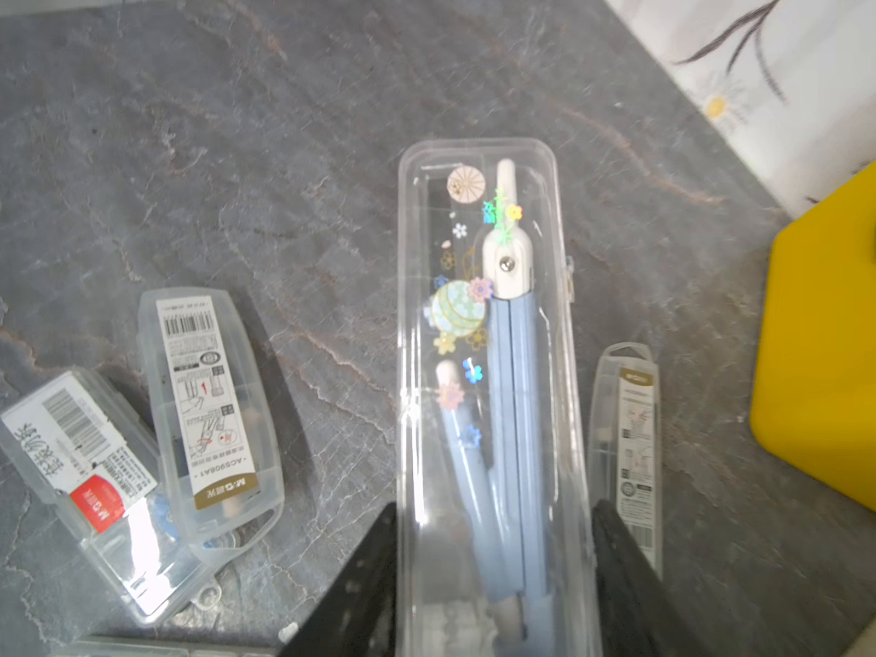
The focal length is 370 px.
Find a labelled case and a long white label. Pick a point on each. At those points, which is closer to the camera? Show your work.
Labelled case: at (494, 525), depth ≈ 9.5 cm
Long white label: at (217, 450), depth ≈ 18.5 cm
Compare the depths: 9.5 < 18.5
Closer to the camera: labelled case
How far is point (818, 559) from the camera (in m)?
0.250
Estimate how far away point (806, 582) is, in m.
0.243
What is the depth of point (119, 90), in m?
0.282
